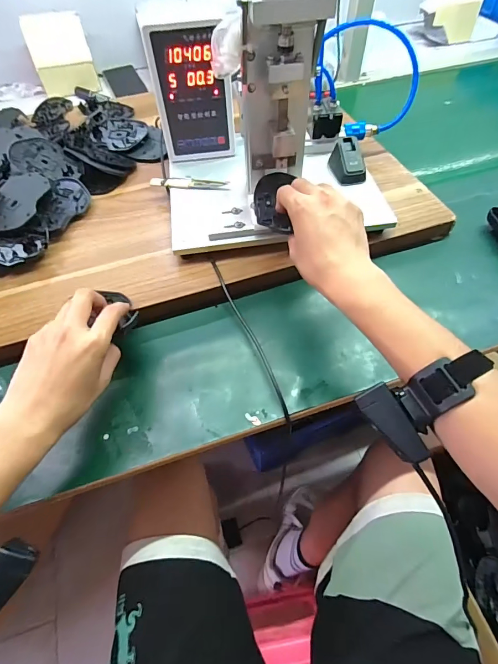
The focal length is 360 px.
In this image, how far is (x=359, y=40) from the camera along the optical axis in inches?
31.60

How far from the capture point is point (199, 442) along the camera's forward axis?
39.0cm

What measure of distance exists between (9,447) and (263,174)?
1.365 ft

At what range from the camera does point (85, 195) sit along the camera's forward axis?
1.887 ft

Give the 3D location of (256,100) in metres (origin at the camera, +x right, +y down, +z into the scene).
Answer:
(0.008, -0.262, 0.412)

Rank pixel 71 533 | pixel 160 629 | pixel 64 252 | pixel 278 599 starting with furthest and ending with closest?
pixel 71 533 → pixel 278 599 → pixel 64 252 → pixel 160 629

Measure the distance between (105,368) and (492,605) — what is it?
69.9 centimetres

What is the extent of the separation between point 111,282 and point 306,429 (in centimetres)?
76.8

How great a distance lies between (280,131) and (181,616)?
55.8 centimetres

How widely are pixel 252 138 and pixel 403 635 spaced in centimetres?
60.6

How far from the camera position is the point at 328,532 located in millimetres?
672

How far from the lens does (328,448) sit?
104.0cm

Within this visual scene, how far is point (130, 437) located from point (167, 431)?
0.040 m

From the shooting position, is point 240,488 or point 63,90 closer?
point 63,90

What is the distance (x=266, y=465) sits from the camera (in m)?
1.076

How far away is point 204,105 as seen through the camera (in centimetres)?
53.6

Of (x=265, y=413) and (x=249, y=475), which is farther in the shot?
(x=249, y=475)

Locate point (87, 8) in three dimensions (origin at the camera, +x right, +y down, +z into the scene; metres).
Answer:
(-0.452, -0.904, 1.017)

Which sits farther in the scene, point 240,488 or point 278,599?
point 240,488

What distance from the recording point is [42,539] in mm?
927

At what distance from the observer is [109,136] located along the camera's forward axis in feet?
2.161

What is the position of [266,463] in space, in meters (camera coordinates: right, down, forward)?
(0.051, 0.389, 1.076)

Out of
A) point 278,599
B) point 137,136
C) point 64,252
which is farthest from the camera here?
point 278,599
